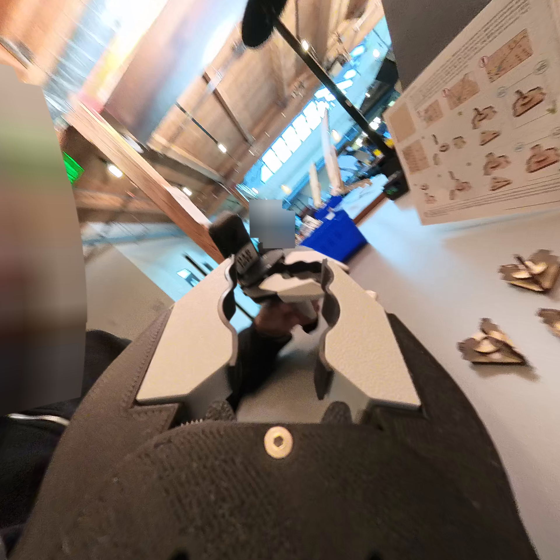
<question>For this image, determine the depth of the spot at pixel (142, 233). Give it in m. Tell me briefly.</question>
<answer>4.604 meters from the camera.</answer>
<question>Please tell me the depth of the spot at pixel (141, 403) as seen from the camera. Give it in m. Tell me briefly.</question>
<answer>The spot at pixel (141, 403) sits about 0.061 meters away.</answer>
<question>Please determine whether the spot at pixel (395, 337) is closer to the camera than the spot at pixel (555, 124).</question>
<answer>yep</answer>
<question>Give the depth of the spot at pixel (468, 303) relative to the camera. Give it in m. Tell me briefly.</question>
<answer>0.199 meters from the camera.</answer>
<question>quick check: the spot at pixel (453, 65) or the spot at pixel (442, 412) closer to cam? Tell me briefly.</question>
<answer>The spot at pixel (442, 412) sits closer.</answer>
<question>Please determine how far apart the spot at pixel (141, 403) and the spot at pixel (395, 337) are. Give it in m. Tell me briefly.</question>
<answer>Looks like 0.079 meters.</answer>
